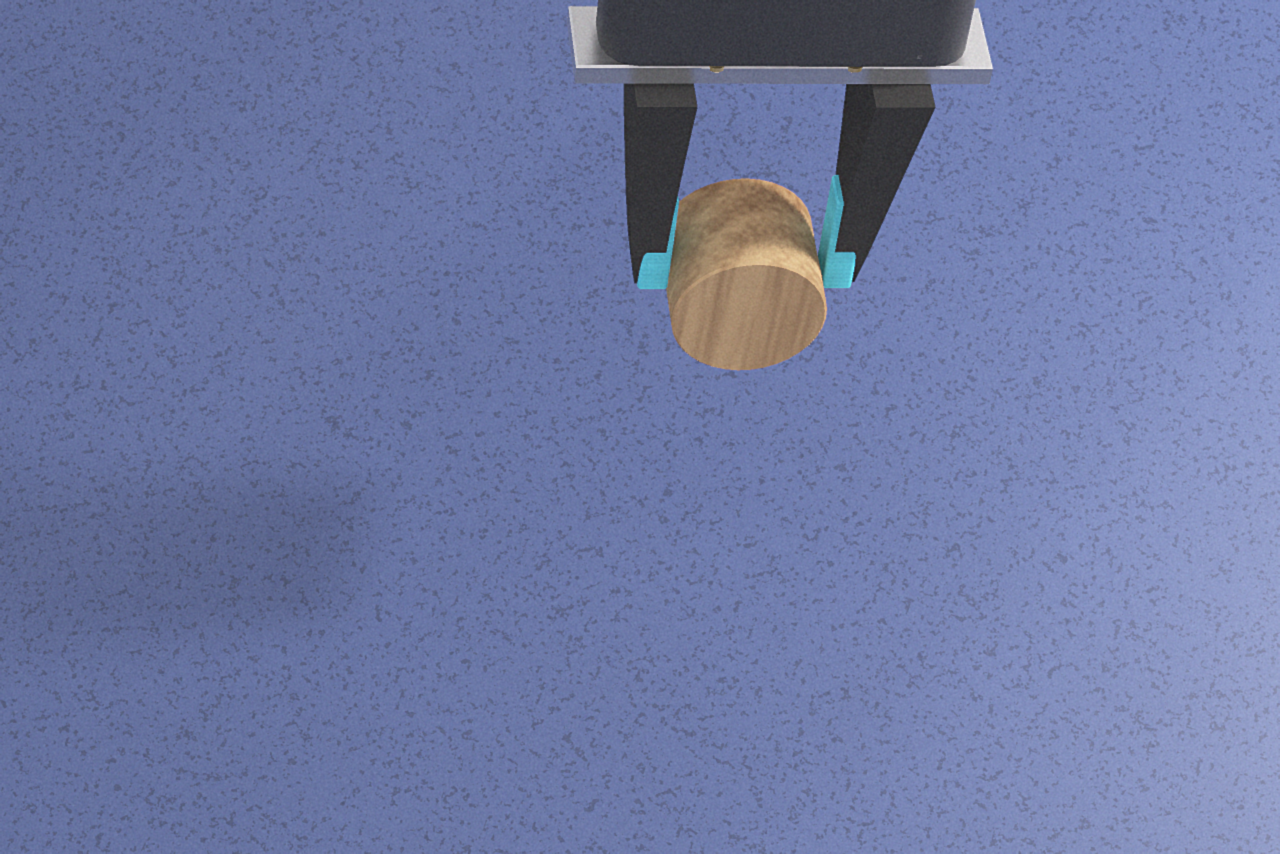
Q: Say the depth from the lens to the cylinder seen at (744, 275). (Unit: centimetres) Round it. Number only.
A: 92
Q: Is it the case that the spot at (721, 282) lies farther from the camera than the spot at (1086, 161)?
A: no
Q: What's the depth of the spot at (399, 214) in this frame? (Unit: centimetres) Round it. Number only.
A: 107
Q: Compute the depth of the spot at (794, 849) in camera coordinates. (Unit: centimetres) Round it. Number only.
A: 98
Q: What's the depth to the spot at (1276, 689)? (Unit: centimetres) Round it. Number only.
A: 100
